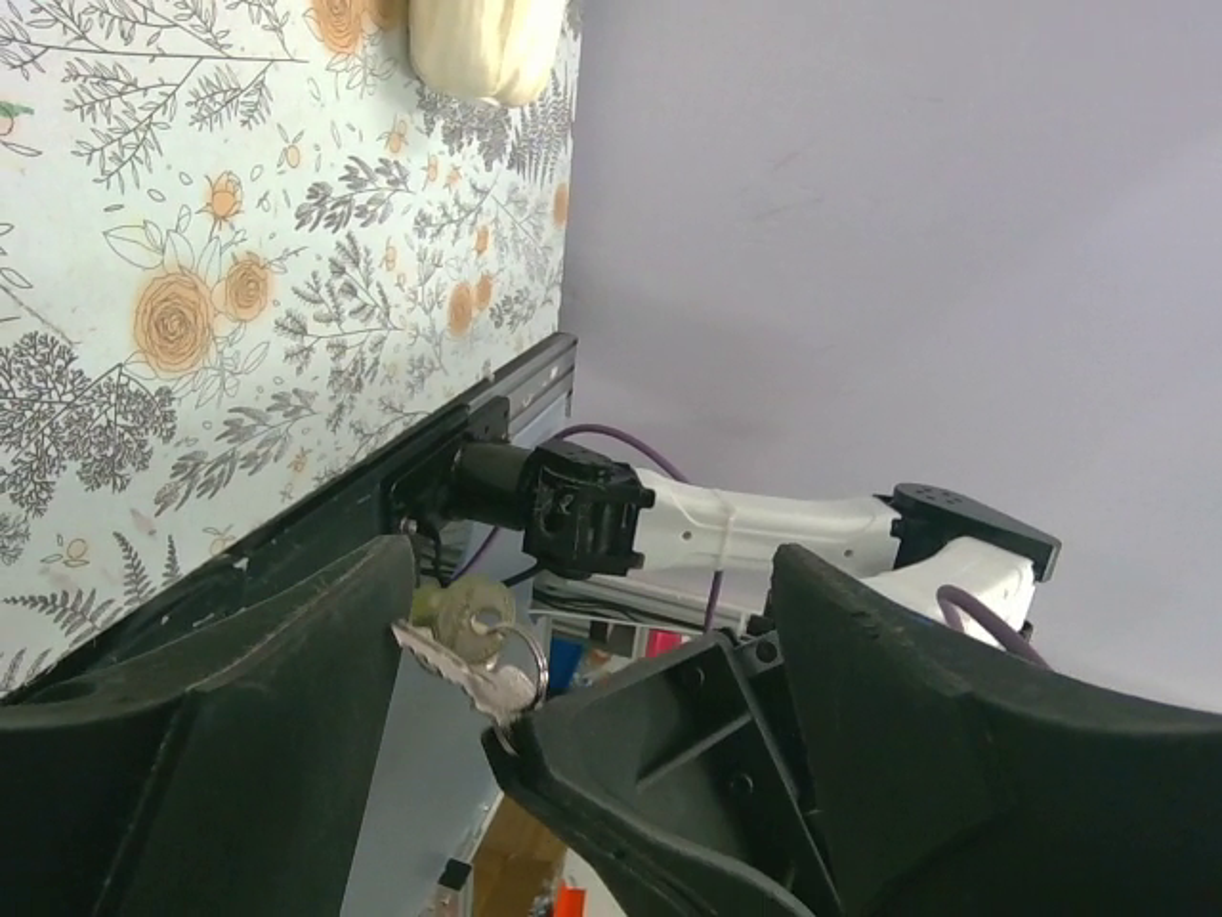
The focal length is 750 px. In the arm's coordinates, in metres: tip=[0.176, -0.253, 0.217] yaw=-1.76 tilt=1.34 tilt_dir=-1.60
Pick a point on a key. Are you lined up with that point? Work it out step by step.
Key: at (503, 692)
Spot straight below the gripper: left of the picture
Gap right in the picture ≈ -0.023 m, after correcting for the viewing angle (in raw pixels, the point is right of the landing spot)
Gap up in the picture ≈ -0.017 m
Picture right, in the arm's axes = (cos(yaw), sin(yaw)) = (cos(-1.76), sin(-1.76)) = (-0.188, -0.982)
Picture up, in the arm's axes = (-sin(yaw), cos(yaw)) = (0.982, -0.188)
Move = gap right × picture right + gap up × picture up = -0.023 × (-0.188, -0.982) + (-0.017) × (0.982, -0.188) = (-0.012, 0.026) m
Goal = tip + move = (0.176, -0.253) + (-0.012, 0.026) = (0.164, -0.227) m
Distance to move = √((-0.012)² + 0.026²) = 0.029 m
Lined up (within 0.02 m)? 0.029 ≥ 0.02, so no
